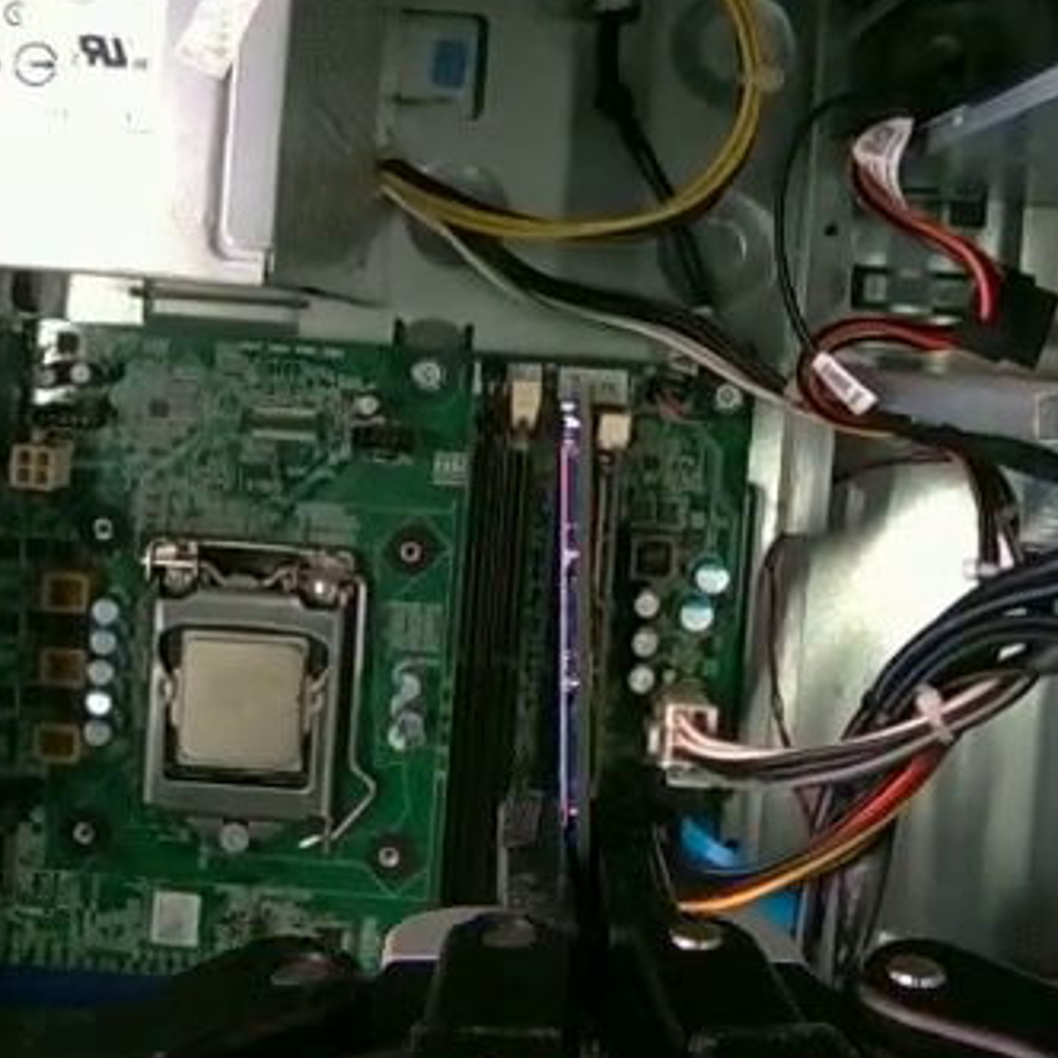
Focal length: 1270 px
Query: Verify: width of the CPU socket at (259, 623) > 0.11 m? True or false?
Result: False
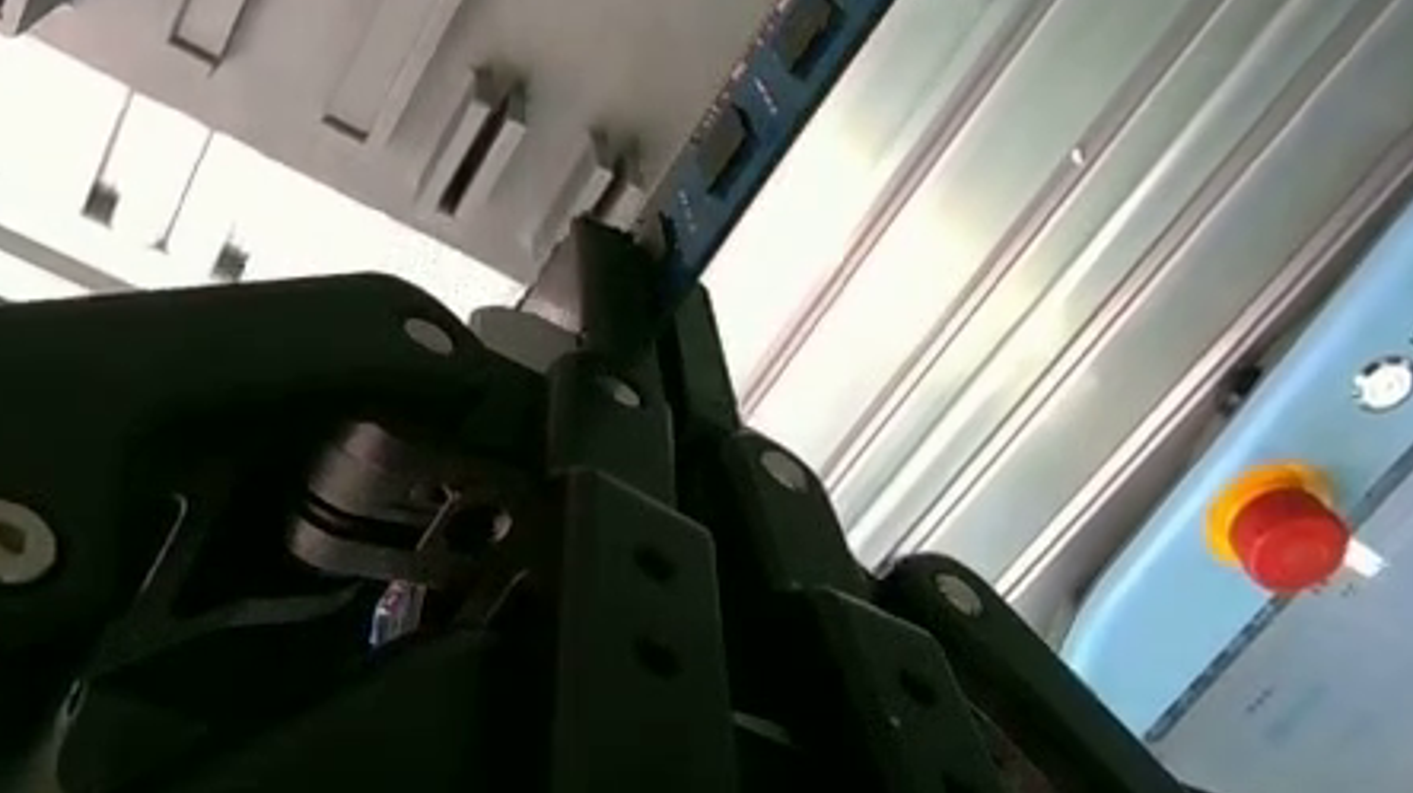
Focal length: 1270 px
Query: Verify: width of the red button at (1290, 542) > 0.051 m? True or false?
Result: False
